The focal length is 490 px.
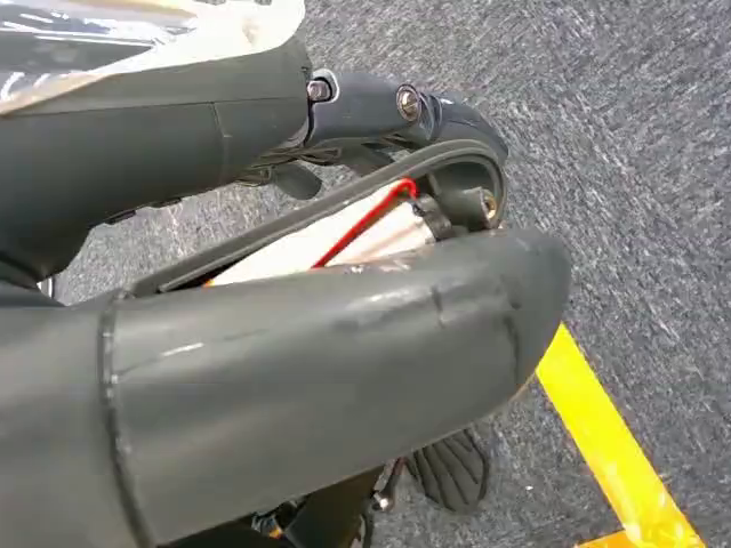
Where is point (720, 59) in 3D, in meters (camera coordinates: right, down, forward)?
(0.386, -0.233, 0.517)

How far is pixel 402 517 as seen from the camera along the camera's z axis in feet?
2.132

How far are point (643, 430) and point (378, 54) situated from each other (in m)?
0.650

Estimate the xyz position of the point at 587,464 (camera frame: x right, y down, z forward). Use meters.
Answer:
(0.249, 0.213, 0.537)

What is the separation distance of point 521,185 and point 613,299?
0.601 feet

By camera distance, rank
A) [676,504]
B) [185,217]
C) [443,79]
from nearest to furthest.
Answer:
[676,504] → [443,79] → [185,217]

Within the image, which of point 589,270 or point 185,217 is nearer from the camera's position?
point 589,270

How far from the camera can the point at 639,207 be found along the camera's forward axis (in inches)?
21.49

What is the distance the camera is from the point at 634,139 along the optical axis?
558 millimetres

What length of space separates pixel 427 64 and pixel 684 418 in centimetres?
57.3

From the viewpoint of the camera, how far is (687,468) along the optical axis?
489 millimetres

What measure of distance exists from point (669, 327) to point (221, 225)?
0.746 metres

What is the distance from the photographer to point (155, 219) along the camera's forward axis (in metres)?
1.056

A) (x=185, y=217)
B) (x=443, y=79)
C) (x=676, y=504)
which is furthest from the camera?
(x=185, y=217)

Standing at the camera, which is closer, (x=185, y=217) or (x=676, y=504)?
(x=676, y=504)

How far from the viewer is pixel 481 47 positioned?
0.681 meters

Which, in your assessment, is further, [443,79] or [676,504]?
[443,79]

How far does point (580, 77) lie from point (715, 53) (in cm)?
14.0

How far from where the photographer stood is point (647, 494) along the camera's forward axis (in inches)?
19.83

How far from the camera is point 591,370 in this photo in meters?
0.551

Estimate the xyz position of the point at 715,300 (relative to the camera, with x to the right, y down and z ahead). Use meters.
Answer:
(0.364, 0.028, 0.494)

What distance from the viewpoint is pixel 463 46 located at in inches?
27.51

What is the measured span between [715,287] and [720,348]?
64 millimetres
